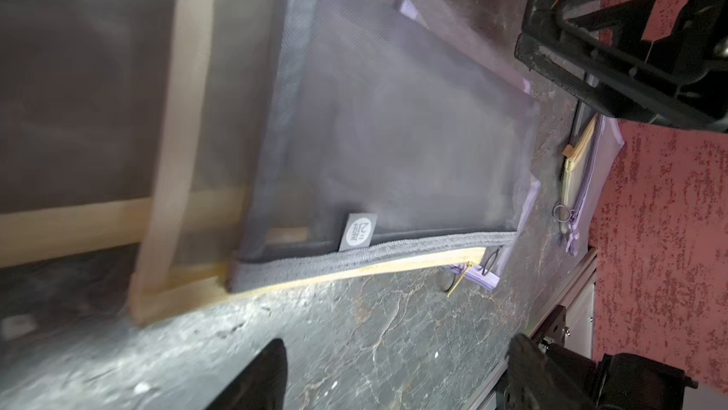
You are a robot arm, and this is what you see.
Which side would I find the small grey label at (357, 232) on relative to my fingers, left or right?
left
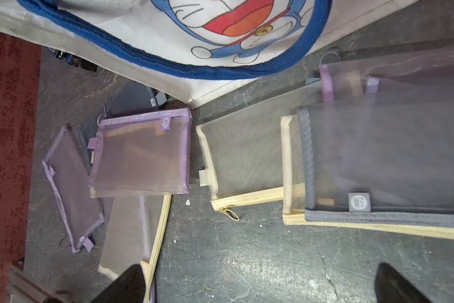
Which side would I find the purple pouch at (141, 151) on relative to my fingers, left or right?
left
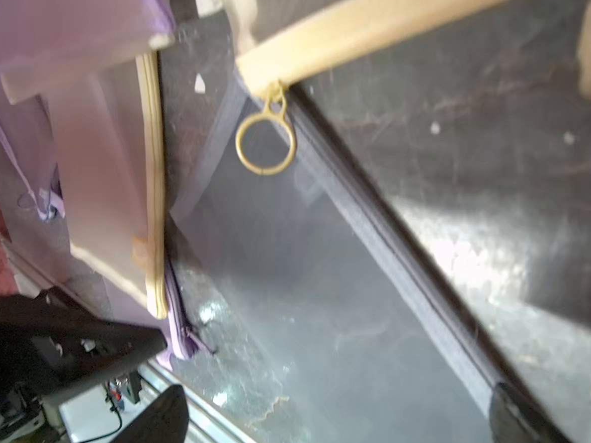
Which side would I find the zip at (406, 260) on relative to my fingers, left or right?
right
